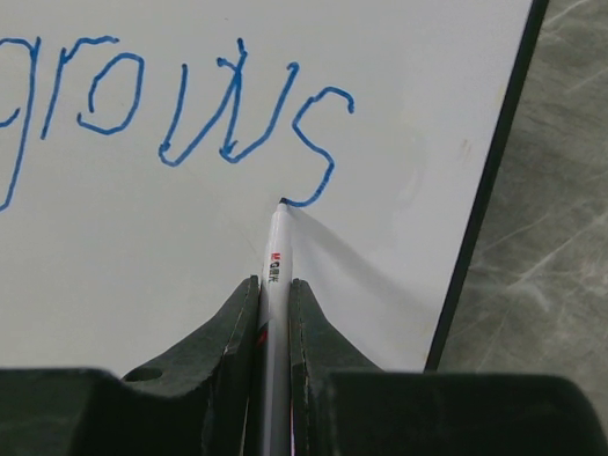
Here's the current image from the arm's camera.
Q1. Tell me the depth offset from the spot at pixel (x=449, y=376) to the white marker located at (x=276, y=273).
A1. about 11.7 centimetres

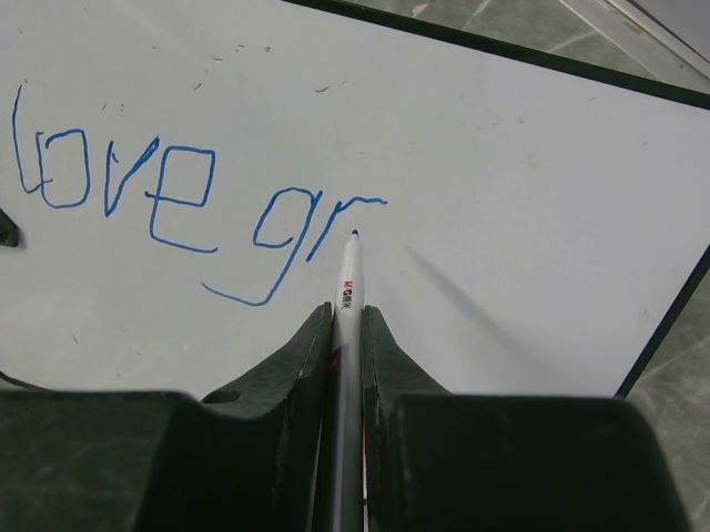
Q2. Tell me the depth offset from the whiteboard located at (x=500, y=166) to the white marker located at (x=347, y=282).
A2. about -5.0 centimetres

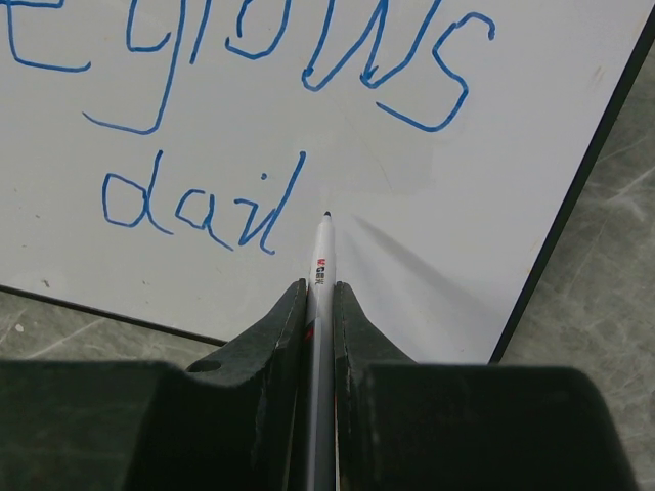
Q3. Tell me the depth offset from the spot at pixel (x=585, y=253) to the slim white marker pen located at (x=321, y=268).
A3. about -10.3 centimetres

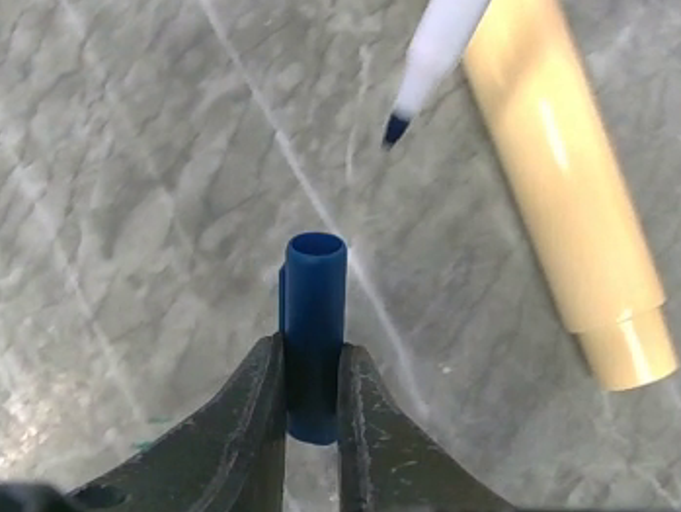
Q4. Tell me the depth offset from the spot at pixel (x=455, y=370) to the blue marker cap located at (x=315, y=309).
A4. about -10.5 centimetres

